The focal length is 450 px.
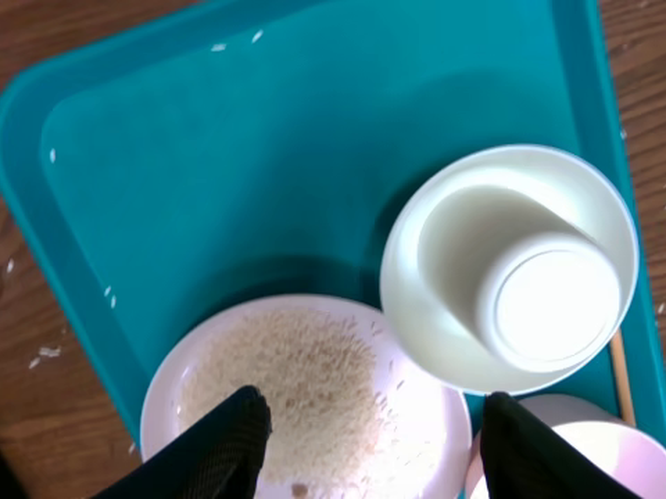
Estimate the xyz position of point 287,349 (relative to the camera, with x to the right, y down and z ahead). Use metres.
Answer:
(-0.024, 0.056, 0.254)

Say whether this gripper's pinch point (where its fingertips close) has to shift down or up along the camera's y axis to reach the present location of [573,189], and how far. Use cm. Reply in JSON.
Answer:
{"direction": "up", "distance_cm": 6.0}

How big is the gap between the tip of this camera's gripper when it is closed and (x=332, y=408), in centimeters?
17.2

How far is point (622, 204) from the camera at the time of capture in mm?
185

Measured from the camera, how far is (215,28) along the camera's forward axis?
22.1 centimetres

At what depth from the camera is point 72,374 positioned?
282 mm

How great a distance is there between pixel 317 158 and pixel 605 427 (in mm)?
206

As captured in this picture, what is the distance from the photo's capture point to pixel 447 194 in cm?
19.2

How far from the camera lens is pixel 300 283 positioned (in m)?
0.255

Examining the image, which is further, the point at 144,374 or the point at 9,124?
the point at 144,374

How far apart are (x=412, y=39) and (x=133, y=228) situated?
0.577 ft

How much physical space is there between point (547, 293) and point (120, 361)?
0.231 m

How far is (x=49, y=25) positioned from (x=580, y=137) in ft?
0.899

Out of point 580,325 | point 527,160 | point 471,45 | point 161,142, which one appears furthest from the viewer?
point 161,142

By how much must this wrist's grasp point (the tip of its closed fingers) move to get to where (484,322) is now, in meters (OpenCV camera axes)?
(0.049, -0.007, 0.069)

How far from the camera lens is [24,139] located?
0.783 ft

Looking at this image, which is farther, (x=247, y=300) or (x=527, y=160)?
(x=247, y=300)

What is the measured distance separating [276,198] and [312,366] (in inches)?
3.73

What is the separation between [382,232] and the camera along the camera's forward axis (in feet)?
0.803

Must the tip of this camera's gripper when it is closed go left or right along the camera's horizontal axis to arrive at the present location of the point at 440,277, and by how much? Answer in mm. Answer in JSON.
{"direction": "right", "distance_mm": 39}

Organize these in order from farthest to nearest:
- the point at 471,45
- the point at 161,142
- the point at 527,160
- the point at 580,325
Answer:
the point at 161,142
the point at 471,45
the point at 527,160
the point at 580,325

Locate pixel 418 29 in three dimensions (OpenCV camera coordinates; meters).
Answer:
(0.042, -0.108, 0.218)

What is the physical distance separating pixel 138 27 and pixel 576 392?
1.007ft

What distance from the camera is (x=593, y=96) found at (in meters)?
0.212

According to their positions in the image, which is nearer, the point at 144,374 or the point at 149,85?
the point at 149,85

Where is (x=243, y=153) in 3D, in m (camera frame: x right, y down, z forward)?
(-0.046, -0.050, 0.239)

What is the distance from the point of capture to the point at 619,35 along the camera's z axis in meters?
0.215
